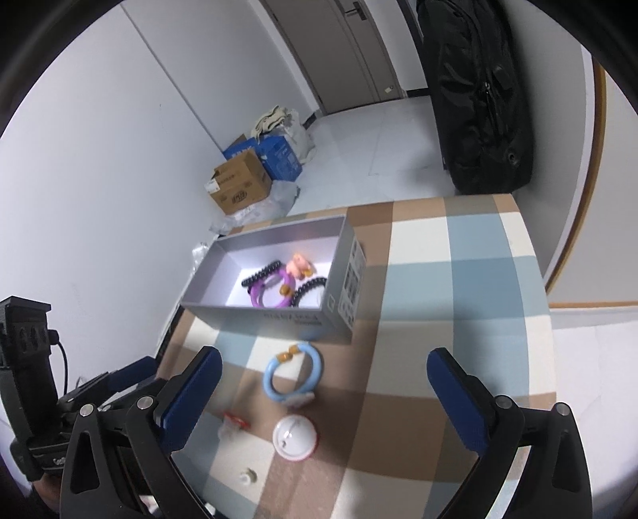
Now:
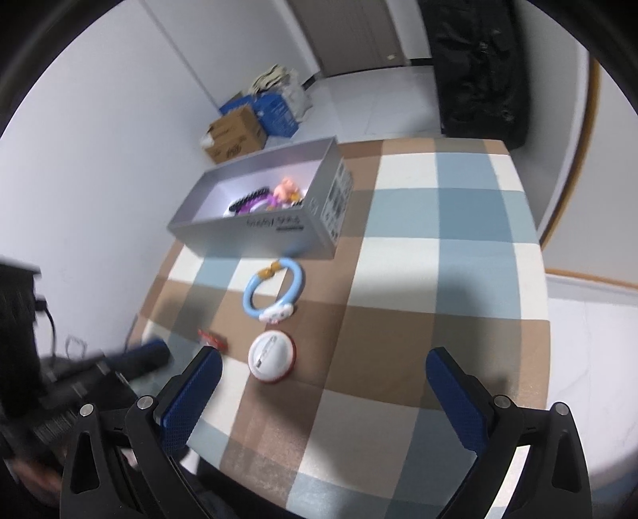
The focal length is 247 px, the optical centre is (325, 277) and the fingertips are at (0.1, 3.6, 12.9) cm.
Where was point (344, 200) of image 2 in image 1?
[358, 280]
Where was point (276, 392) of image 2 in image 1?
[302, 469]
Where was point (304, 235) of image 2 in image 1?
[322, 328]
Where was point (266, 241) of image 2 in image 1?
[283, 326]
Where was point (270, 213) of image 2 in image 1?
[288, 310]
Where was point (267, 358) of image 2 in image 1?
[292, 440]
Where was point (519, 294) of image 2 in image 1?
[529, 370]
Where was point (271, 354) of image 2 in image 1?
[295, 436]
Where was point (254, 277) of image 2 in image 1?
[273, 360]
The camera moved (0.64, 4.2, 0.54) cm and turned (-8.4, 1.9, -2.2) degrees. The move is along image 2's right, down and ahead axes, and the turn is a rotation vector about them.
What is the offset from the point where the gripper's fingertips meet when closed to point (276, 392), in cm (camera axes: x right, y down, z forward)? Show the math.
Match in image 1: (302, 469)
Lens distortion: too large to triangulate
Depth ≈ 16.0 cm
Right of the camera ≈ -3.5 cm
Down from the camera ≈ 8.2 cm
From the fingertips = (right, down, depth) - fingertips = (-3.5, 8.2, 16.0) - (0.1, 3.6, 12.9) = (-3.6, 4.6, 3.1) cm
Between the fingers? no
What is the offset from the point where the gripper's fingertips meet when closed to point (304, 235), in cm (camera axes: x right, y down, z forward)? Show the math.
Match in image 1: (322, 328)
Lens distortion: small
Without the rotation = (322, 328) rotated by (8.4, -1.9, 2.2) degrees = (313, 291)
Parallax in y = 291 - 235 = 56 px
Pixels from centre = 291 - 277 = 14 px
Depth = (focal length × move down - pixels from centre × move ahead) / parallax = (247 × 4.2 - 14 × 0.54) / 56 = (1037.4 - 7.56) / 56 = 1029.84 / 56 = 18.4 cm
Right of the camera = (x - centre x) × depth / focal length = (304 - 325) × 18.4 / 247 = -1.6 cm
Down from the camera = (y - centre y) × depth / focal length = (235 - 277) × 18.4 / 247 = -3.1 cm
From the fingertips = (right, down, depth) - fingertips = (-1.6, -3.1, 18.4) - (0.1, 3.6, 12.9) = (-1.7, -6.7, 5.5) cm
Between the fingers? no
